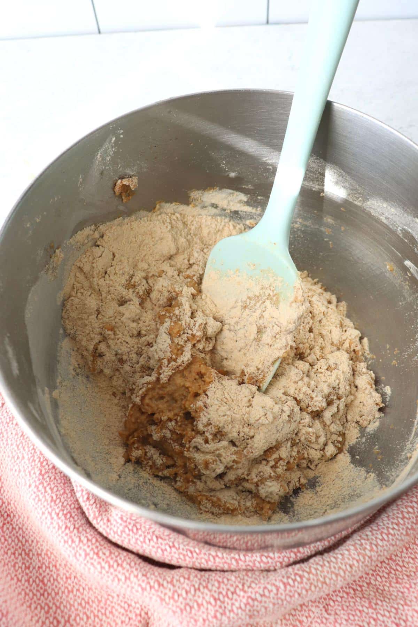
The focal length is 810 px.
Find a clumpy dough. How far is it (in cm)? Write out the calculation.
Pixel: (198, 376)
Endpoints: (87, 250), (318, 461)
Apparent span = sqrt((318 - 87)^2 + (461 - 250)^2) = 313 px
Physical span ≈ 16.0 cm
Distance from the camera = focal length * physical span / apparent span = 810 * 16.0 / 313 = 41.4 cm
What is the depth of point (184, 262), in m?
0.444
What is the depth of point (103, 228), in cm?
43.2
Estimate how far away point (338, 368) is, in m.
0.422
